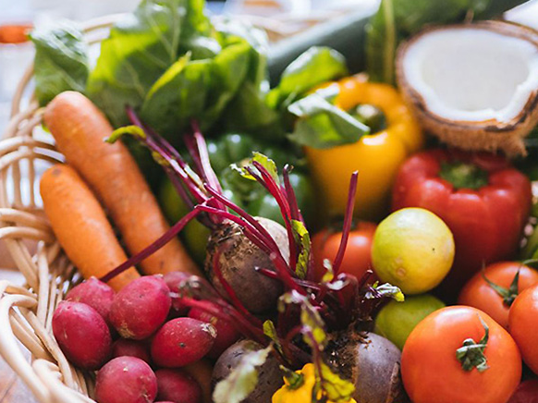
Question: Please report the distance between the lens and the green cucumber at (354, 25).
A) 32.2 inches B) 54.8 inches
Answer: A

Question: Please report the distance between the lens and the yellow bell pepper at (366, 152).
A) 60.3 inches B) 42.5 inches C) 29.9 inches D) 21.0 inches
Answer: C

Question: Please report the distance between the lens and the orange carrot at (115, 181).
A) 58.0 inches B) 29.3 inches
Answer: B

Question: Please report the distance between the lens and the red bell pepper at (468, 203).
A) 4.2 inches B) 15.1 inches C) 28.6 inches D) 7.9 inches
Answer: C

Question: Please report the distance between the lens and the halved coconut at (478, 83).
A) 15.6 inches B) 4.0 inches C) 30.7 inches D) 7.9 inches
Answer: C

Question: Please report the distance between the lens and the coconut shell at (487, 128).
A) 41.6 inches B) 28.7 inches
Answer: B

